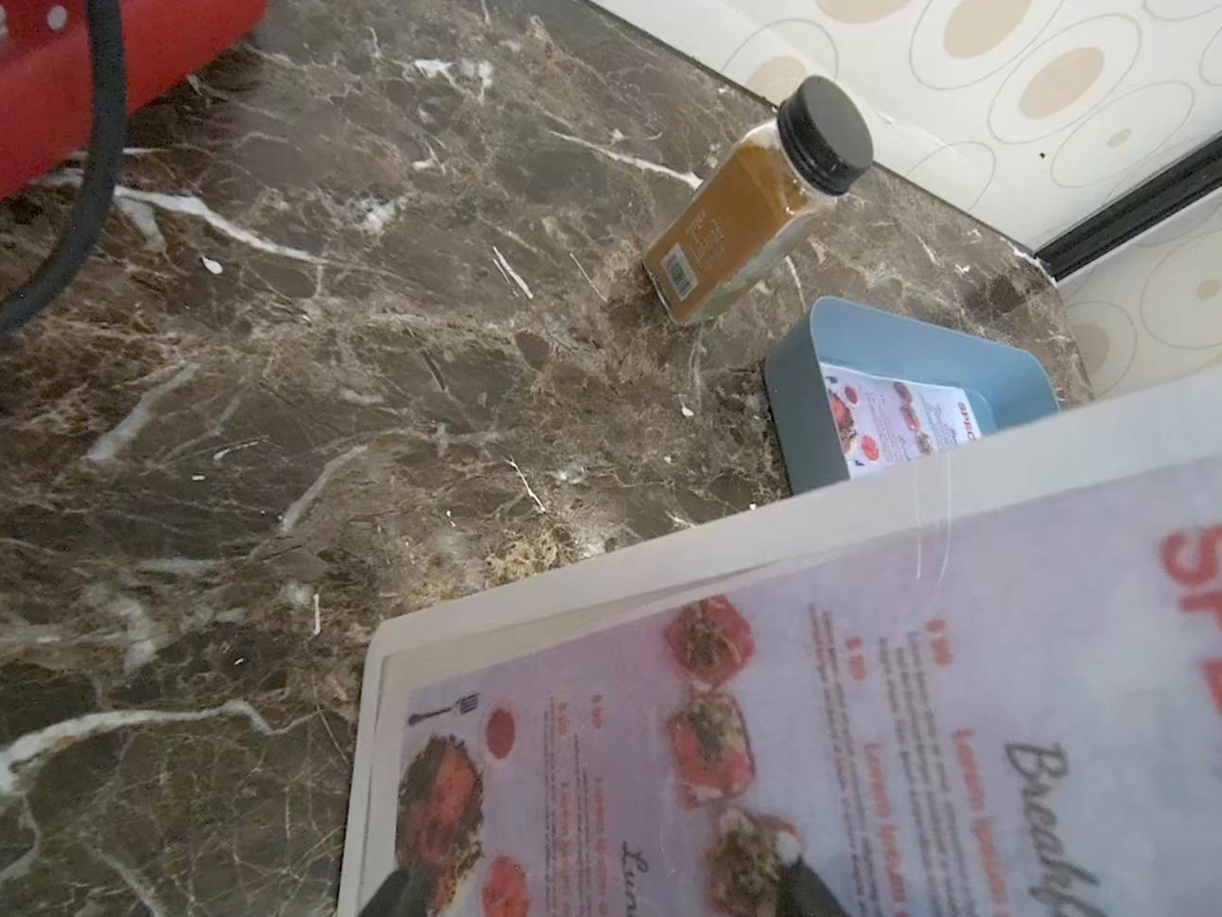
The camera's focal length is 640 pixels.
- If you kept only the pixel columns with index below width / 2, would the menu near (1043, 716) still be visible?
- No.
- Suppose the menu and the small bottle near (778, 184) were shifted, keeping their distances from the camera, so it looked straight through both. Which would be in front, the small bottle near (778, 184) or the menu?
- The menu.
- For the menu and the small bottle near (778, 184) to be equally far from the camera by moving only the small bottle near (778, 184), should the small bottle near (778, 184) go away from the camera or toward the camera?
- Toward the camera.
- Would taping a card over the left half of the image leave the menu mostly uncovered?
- Yes.
